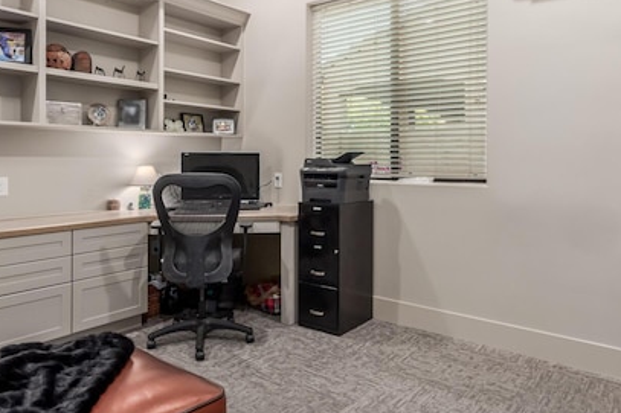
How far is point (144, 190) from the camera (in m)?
3.727
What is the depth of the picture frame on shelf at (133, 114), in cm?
361.3
